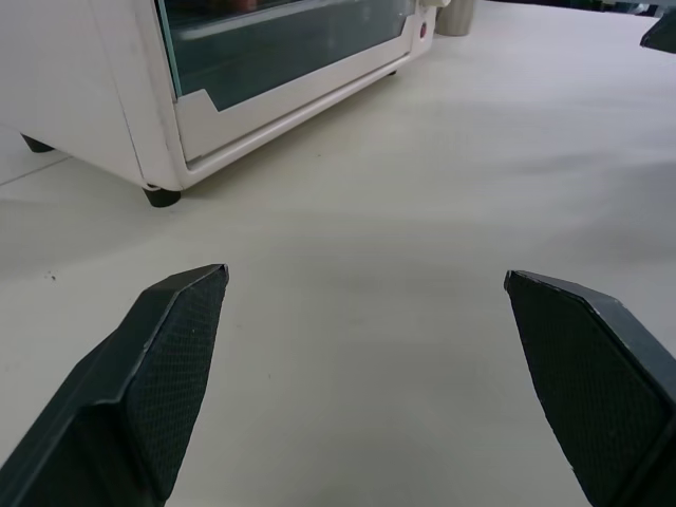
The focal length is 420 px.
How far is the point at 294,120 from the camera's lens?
10.60 inches

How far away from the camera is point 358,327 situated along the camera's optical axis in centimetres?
15.3

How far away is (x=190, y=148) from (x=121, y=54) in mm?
49

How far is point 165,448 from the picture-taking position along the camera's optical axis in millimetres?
66

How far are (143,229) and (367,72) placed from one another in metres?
0.21

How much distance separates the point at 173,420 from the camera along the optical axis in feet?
0.23

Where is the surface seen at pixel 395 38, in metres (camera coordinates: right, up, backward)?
(0.048, 0.182, -0.346)

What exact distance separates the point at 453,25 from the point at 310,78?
37.4cm

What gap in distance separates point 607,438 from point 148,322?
7.6 cm

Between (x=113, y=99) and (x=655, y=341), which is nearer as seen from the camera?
(x=655, y=341)

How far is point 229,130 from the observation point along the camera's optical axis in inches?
8.80

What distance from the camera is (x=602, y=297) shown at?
76mm

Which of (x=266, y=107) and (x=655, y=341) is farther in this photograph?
(x=266, y=107)

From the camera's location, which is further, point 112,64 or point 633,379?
point 112,64

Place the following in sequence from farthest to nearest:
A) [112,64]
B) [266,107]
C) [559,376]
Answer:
[266,107] > [112,64] > [559,376]

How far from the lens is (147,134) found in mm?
193

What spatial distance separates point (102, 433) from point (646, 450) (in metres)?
0.08

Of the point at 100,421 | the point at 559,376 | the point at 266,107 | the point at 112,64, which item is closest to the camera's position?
the point at 100,421

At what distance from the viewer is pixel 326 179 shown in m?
0.27

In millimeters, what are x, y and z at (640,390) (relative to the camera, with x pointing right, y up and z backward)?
(44, -20, -60)

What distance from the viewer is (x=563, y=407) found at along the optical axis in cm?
7.6

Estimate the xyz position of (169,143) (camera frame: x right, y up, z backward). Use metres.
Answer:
(-0.078, 0.052, -0.193)

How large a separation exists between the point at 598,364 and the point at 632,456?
0.046 ft
